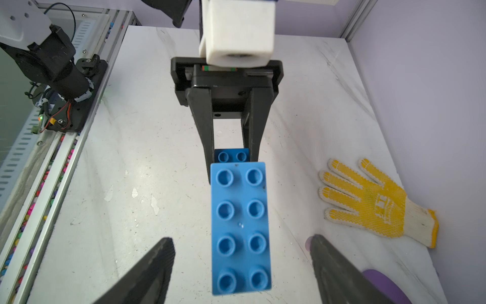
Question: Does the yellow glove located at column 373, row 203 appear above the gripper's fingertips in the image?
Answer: Yes.

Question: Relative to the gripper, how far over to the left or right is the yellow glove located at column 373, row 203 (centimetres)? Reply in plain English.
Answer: The arm's lateral step to align the jaws with the yellow glove located at column 373, row 203 is 27.8 centimetres to the right.

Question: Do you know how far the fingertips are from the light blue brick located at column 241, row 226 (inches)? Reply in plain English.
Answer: Measured from the fingertips, the light blue brick located at column 241, row 226 is 0.5 inches away.

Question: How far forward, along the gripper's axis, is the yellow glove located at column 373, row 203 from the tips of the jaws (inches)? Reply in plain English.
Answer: The gripper's remaining advance to be level with the yellow glove located at column 373, row 203 is 8.4 inches.

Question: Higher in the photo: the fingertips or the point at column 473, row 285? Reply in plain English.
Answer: The fingertips are higher in the photo.

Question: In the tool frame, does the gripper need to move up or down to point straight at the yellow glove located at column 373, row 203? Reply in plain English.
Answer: For pointing at the yellow glove located at column 373, row 203, the required vertical shift in gripper coordinates is down.

